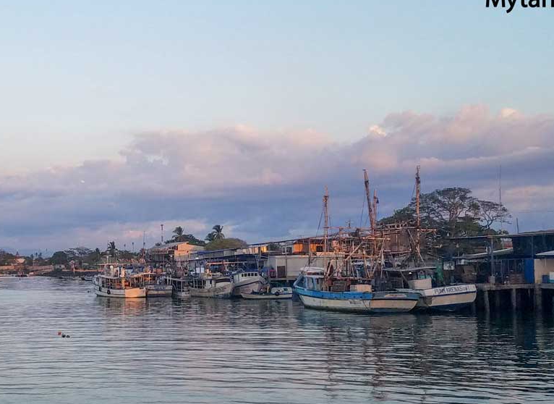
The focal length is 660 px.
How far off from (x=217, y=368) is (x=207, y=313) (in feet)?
123

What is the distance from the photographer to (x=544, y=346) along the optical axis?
3917 centimetres

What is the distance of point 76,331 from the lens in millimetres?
51760

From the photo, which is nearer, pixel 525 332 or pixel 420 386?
pixel 420 386

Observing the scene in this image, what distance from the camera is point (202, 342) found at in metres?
43.0

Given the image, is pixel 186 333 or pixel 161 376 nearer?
pixel 161 376

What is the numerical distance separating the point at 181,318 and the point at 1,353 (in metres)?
24.8

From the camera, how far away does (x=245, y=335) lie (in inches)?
1839

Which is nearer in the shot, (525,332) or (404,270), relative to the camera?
(525,332)

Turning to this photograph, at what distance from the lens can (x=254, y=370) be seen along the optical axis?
31.4 m

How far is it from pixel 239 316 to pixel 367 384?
37.8 m

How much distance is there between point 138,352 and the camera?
38.7 m

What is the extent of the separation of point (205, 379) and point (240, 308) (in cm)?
4688

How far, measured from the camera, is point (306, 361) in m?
34.2

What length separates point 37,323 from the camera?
192 feet

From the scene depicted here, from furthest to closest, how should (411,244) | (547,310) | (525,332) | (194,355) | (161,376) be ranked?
1. (411,244)
2. (547,310)
3. (525,332)
4. (194,355)
5. (161,376)

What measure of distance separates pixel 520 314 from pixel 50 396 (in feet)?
149

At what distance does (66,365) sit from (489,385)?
67.7ft

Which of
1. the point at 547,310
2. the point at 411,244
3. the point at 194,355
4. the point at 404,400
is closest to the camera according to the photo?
the point at 404,400

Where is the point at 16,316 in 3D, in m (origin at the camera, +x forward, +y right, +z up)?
(66.40, -26.09, -11.52)

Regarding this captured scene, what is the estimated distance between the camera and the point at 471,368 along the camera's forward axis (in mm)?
31484

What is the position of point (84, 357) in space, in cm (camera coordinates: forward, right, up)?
(3686, -1073, -867)

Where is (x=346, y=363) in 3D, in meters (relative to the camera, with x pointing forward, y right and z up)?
(33.83, 3.57, -8.31)
